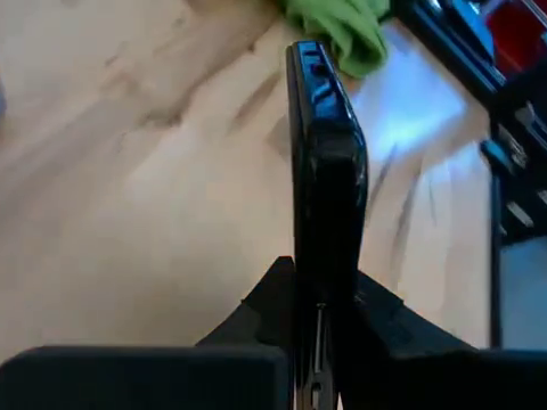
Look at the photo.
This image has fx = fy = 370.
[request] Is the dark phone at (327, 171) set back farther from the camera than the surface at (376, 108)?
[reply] no
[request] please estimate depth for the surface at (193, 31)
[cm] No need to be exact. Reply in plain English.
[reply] It's roughly 26 centimeters from the lens.
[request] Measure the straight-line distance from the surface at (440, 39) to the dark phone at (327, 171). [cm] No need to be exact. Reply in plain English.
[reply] Roughly 56 centimeters in a straight line.
